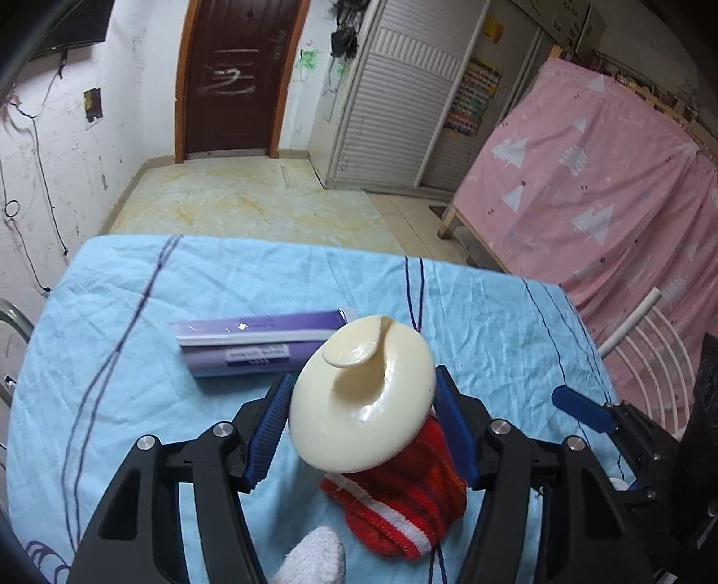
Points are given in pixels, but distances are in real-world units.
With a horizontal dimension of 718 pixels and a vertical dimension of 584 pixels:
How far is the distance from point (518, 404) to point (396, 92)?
189.6 cm

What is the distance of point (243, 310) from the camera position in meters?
0.17

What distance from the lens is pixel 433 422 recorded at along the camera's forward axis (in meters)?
0.15

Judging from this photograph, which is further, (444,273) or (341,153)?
(341,153)

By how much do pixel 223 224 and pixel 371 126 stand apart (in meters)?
1.14

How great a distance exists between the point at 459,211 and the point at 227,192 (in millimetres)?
1508

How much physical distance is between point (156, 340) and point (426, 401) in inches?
6.25

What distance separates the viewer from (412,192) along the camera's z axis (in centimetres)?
210.6

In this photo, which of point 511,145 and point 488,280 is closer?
point 488,280

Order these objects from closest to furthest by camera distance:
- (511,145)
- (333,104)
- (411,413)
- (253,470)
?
(253,470), (411,413), (511,145), (333,104)

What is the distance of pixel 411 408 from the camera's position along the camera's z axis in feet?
0.32

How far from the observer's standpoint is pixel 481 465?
6.3cm

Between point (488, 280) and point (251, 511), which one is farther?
point (488, 280)

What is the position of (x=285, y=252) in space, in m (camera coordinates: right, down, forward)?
(-0.061, -0.044, 0.216)

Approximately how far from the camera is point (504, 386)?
18.9cm

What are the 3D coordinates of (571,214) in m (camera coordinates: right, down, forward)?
(1.025, -0.444, 0.998)

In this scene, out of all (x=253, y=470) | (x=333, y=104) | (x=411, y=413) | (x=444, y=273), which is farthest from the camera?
(x=333, y=104)

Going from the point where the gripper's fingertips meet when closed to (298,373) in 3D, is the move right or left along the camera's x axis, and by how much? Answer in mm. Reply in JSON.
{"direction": "left", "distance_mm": 36}

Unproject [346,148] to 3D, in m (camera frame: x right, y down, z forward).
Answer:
(-0.097, -1.070, 1.649)

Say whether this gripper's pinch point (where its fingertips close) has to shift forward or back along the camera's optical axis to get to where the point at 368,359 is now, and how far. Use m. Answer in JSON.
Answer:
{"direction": "back", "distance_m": 0.021}

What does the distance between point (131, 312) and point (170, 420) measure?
0.09 meters

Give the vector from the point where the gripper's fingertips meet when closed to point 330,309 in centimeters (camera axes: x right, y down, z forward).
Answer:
(-2.1, -3.3, 6.2)

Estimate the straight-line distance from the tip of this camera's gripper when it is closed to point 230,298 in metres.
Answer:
0.11

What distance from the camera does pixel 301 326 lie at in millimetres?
161

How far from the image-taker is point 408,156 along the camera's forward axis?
183.6 cm

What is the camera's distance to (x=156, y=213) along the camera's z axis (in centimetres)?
127.6
